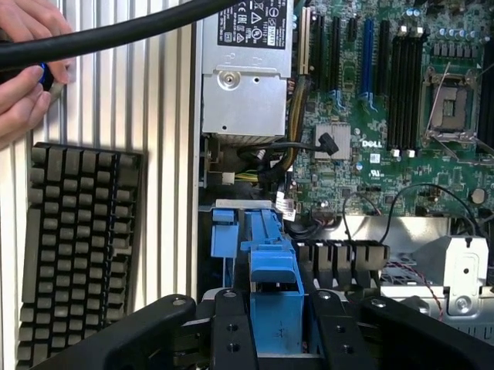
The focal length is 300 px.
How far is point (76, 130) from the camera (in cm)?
38.2
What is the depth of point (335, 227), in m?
0.407
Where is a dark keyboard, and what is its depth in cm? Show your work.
Pixel: (77, 255)
Edge pixels: (24, 255), (130, 263)
Apparent size = √((130 − 24)² + (263 − 255)²) = 106 px
Actual size ≈ 12.2 cm
Distance = focal length × actual size ÷ apparent size = 300 × 12.2 ÷ 106 = 34.5 cm
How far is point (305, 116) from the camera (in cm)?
38.2
